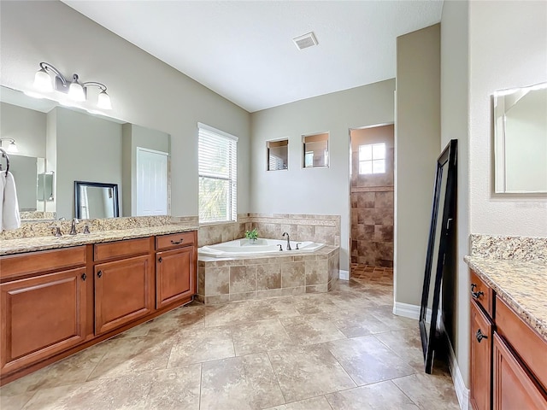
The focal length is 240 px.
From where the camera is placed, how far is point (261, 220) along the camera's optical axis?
455cm

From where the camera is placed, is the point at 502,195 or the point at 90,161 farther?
the point at 90,161

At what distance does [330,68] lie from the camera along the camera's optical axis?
10.5 ft

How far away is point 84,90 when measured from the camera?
7.57ft

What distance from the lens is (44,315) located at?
64.1 inches

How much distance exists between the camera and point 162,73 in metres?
3.05

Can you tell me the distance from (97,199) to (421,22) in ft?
12.2

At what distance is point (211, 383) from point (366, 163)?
440cm

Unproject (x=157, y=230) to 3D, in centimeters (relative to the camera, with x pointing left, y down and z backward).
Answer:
(124, 27, -254)

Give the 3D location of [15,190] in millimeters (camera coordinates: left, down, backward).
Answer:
(2007, -116, -1845)

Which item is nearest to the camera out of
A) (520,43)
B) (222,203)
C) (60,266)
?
(520,43)

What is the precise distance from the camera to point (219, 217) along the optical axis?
13.5 feet

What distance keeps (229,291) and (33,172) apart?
2218 millimetres

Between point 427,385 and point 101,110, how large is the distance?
3.66m

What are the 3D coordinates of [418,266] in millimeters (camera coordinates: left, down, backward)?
(-1512, 638, -2473)

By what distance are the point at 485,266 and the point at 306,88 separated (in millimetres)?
3425

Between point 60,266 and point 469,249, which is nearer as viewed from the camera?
point 469,249

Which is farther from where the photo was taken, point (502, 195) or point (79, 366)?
point (79, 366)

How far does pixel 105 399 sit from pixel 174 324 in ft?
3.05

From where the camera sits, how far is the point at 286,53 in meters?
2.86

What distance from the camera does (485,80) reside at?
1.28m

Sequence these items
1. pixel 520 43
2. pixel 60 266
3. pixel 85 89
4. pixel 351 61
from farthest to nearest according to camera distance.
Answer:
pixel 351 61
pixel 85 89
pixel 60 266
pixel 520 43

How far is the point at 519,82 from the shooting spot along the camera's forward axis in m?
1.24
